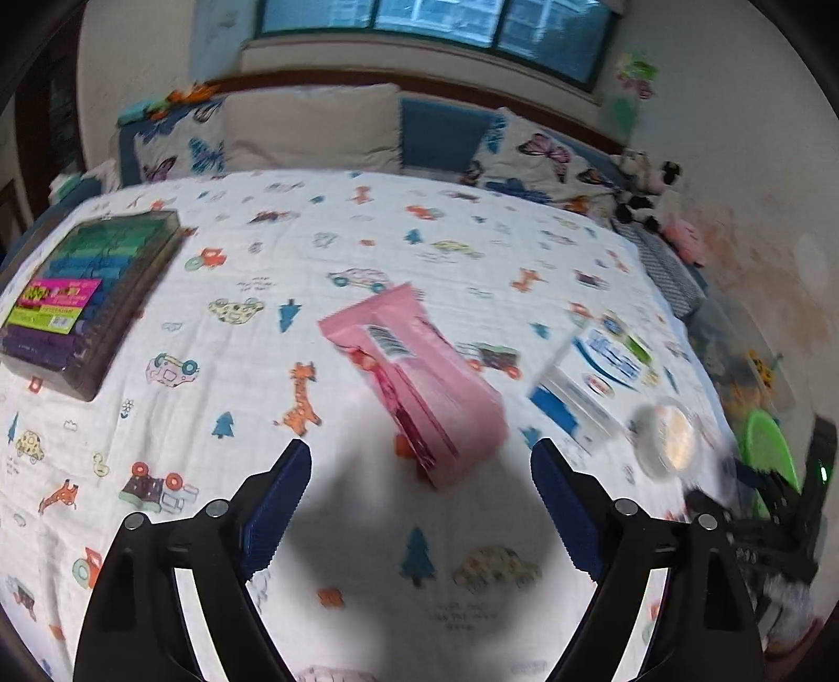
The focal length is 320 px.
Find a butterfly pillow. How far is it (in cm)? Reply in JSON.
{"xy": [517, 159], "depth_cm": 91.0}
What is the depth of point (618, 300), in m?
0.334
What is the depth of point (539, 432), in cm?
20.5
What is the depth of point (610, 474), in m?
0.192
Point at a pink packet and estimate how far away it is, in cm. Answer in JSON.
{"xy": [450, 415], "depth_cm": 17.1}
